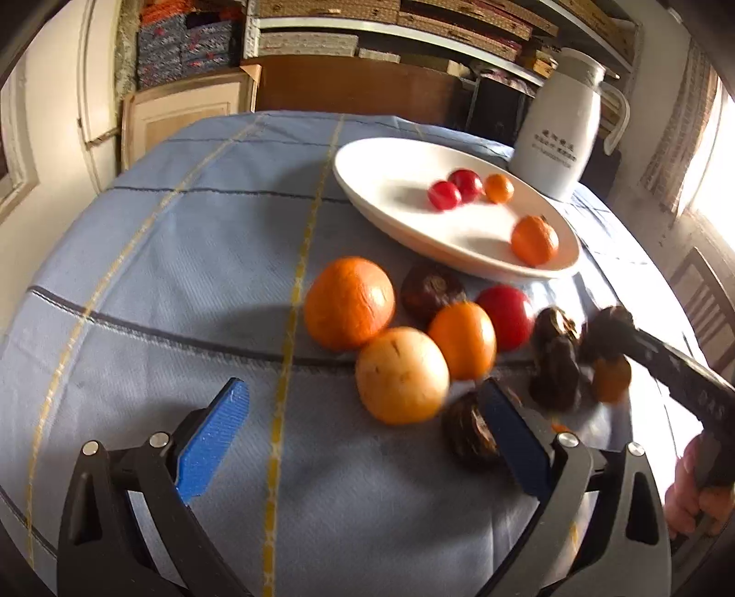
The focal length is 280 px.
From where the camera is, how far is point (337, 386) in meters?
0.137

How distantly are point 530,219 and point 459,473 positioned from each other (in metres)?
0.200

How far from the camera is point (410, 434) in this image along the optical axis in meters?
0.124

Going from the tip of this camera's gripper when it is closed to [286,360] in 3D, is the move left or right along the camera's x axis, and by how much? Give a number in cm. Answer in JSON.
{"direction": "left", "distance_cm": 4.0}

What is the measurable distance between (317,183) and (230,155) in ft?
0.477

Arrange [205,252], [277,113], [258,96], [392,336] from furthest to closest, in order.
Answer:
1. [258,96]
2. [277,113]
3. [205,252]
4. [392,336]

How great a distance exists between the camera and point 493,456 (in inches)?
4.04

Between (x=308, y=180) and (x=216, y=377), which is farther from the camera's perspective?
(x=308, y=180)

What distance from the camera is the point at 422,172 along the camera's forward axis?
0.312 metres

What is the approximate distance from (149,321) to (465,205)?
0.301 metres

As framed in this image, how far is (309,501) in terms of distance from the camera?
0.317 feet

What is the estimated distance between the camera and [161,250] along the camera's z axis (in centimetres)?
17.8

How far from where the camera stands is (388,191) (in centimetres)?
26.3

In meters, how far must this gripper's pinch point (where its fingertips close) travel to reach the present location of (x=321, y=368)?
0.024

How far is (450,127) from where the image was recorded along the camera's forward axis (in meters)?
1.008

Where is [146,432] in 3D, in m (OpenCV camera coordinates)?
(-0.107, 0.064, 0.098)

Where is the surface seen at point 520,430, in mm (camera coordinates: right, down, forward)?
(50, 41, 74)

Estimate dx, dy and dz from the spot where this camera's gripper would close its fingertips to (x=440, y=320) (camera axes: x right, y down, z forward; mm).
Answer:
(39, -26, 8)

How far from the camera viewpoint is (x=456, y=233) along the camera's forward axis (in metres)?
0.233

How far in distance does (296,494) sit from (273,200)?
0.230 metres

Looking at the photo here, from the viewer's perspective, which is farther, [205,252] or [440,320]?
[205,252]

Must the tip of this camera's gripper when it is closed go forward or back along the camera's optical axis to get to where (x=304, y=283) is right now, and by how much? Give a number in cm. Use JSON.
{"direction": "forward", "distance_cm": 4.8}

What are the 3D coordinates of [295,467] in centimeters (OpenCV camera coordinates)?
(-3.0, 7.2, 10.6)

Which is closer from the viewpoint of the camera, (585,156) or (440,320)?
(440,320)

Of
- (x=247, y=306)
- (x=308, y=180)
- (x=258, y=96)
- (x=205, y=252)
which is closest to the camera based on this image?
(x=247, y=306)

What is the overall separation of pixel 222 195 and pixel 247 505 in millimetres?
255

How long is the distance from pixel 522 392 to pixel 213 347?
181 millimetres
